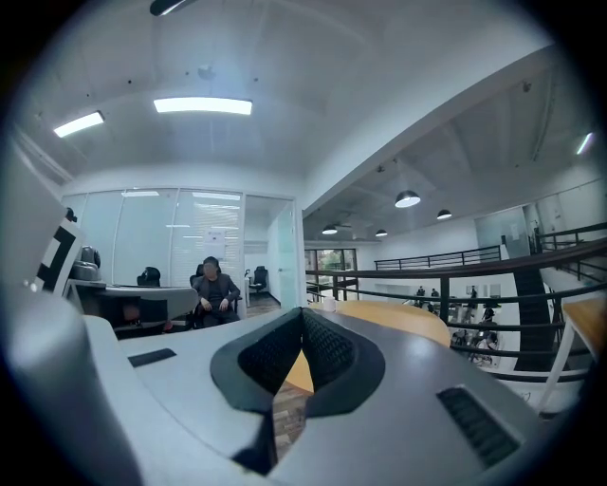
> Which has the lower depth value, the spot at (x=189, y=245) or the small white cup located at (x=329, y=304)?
small white cup located at (x=329, y=304)
